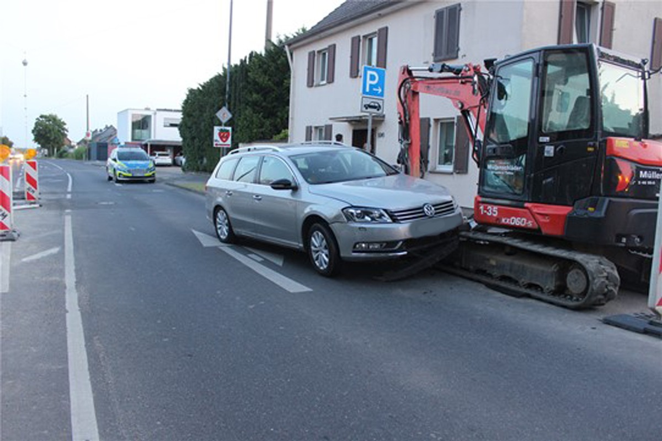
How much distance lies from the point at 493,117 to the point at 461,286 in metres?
2.17

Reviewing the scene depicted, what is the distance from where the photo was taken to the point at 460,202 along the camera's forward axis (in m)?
15.3

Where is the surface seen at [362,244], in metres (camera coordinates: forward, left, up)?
(6.94, -0.38, -0.29)

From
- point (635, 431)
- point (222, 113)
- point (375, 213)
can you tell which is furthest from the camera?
point (222, 113)

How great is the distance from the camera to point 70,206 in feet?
52.7

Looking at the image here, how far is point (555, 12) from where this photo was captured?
13.8 m

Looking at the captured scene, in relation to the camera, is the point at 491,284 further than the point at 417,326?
Yes

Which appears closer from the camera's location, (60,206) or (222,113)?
(60,206)

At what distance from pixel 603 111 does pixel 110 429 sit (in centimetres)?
549

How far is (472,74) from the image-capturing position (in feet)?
26.5

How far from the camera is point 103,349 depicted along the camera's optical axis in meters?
4.88

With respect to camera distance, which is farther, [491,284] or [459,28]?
[459,28]

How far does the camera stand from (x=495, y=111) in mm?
7172

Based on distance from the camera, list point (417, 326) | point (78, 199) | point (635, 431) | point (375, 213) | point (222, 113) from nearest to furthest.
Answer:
1. point (635, 431)
2. point (417, 326)
3. point (375, 213)
4. point (78, 199)
5. point (222, 113)

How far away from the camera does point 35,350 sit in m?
4.83

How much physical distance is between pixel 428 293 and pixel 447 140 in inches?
404

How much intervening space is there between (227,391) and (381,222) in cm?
336

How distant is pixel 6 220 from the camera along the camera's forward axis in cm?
1049

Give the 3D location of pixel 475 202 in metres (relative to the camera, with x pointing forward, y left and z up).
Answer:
(7.66, -1.92, 0.25)

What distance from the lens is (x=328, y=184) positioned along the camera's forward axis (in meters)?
7.85

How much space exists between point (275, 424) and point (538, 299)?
4.05 meters

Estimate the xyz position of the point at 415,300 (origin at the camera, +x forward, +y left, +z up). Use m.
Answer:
(6.56, -0.97, -0.91)

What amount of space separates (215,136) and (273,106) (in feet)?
23.5
